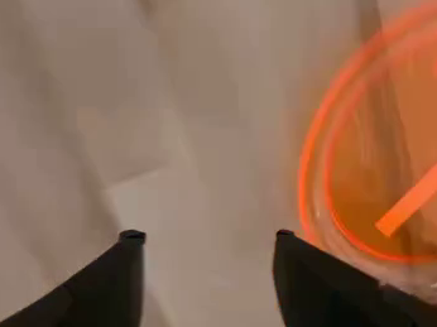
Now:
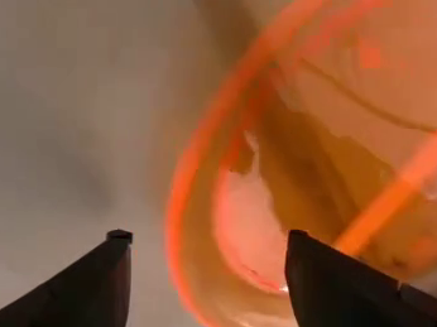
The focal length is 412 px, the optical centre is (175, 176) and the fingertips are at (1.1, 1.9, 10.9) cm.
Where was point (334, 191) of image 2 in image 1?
[400, 161]
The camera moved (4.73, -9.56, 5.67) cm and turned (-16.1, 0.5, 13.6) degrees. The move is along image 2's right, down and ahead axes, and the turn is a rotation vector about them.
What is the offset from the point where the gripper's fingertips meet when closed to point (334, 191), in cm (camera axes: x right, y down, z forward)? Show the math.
In image 1: (400, 161)
Lens distortion: small
Corrected for the turn = (400, 161) rotated by (16.1, -0.5, -13.6) degrees = (386, -15)
Parallax in y = -15 - 191 = -206 px
Pixels from centre = -15 - 176 = -191 px
Depth = (focal length * move down - pixels from centre * move ahead) / parallax = (412 * (-9.56) - (-191) * 5.67) / (-206) = (-3938.72 - (-1082.97)) / (-206) = -2855.75 / (-206) = 13.9 cm
Right of the camera = (x - centre x) * depth / focal length = (334 - 175) * 13.9 / 412 = 5.4 cm
Down from the camera = (y - centre y) * depth / focal length = (191 - 176) * 13.9 / 412 = 0.5 cm
Offset = (right, down, depth) - fingertips = (5.4, 0.5, 13.9) - (1.1, 1.9, 10.9) = (4.3, -1.4, 3.0) cm
Is that point where the fingertips would close? no
